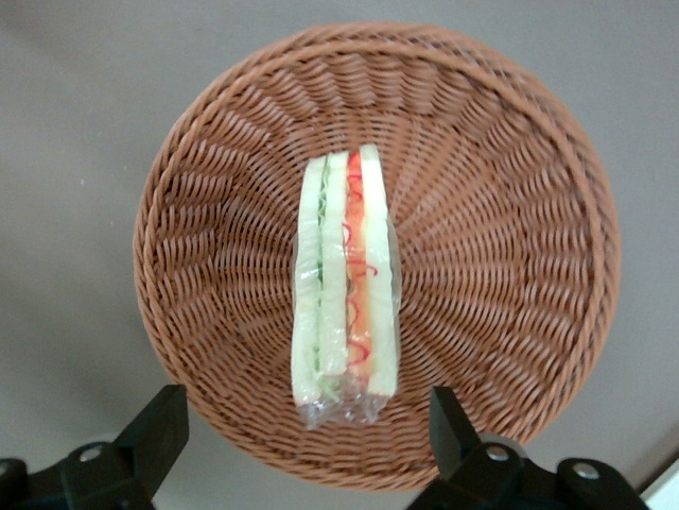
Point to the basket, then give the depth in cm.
x=509, y=266, 28.3 cm
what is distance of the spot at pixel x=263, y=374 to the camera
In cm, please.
31.2 cm
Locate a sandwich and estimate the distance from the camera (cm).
x=344, y=287, 20.4 cm
